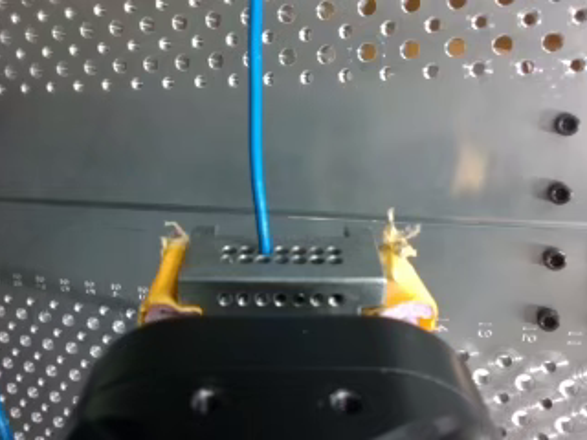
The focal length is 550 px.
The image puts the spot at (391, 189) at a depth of 27.6 cm.
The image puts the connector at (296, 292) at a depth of 11.3 cm.
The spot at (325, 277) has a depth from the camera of 11.2 cm.
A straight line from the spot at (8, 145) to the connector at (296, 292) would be 30.4 cm long.
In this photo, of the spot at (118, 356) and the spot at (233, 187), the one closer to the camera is the spot at (118, 356).
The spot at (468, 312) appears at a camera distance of 27.7 cm.
